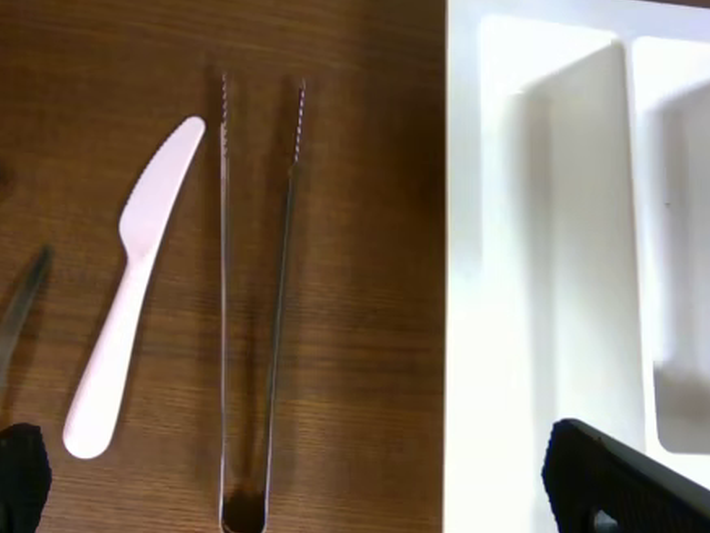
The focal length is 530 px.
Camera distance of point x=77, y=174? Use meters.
The camera is separated from point x=77, y=174 by 0.250 m.
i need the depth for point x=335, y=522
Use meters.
Point x=335, y=522 has a depth from the camera of 0.249 m.
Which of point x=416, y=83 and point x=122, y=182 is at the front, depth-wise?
Measured from the camera, the closer of point x=416, y=83 and point x=122, y=182 is point x=122, y=182.
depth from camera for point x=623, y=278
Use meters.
Point x=623, y=278 has a depth from the camera of 0.256 m.
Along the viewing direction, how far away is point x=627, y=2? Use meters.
The depth of point x=627, y=2 is 0.275 m.
